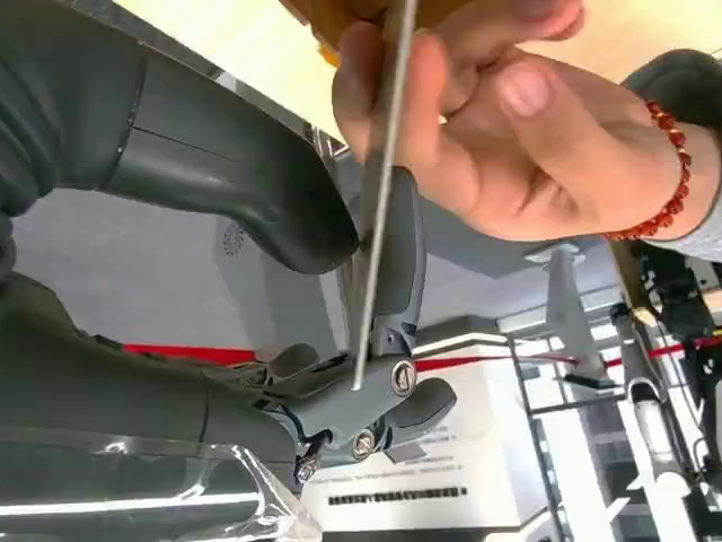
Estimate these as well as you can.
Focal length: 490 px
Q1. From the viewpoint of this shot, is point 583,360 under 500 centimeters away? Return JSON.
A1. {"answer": true}

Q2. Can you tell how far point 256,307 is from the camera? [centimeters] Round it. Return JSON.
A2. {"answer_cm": 118}

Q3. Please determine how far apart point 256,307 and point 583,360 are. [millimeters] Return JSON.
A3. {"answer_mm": 2729}

